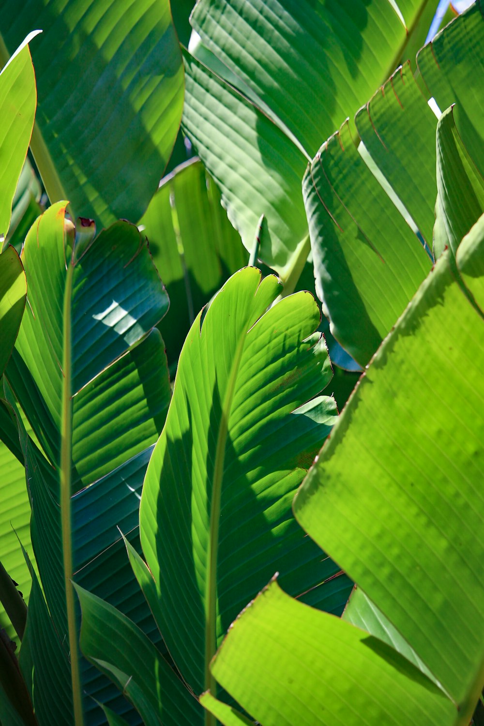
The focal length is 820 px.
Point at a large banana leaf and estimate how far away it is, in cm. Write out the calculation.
Position in the image: (236, 467)
Edge pixels: (192, 688), (270, 276)
Size in pixels = sqrt((270 - 192)^2 + (688 - 276)^2) = 419 px
Physical size ≈ 73.0 cm
Distance from the camera = focal length * physical size / size in pixels = 820 * 73.0 / 419 = 142.9 cm
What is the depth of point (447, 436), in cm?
99.5
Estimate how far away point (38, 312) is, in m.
1.586
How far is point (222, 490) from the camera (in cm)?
143.4
